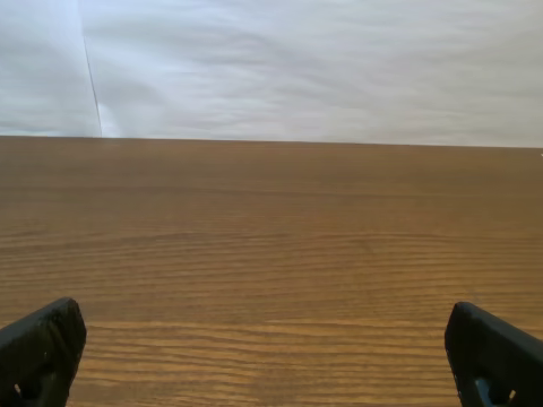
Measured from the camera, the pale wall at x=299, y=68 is fifty-eight centimetres away.
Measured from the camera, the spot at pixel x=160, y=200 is forty-seven centimetres away.
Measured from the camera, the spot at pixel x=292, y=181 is fifty-two centimetres away.
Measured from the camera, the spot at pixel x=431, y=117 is sixty-four centimetres away.
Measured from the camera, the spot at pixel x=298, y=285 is thirty-five centimetres away.
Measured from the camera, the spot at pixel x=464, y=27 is fifty-six centimetres away.
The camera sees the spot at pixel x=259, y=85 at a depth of fifty-nine centimetres.
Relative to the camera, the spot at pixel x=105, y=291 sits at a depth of thirty-three centimetres.
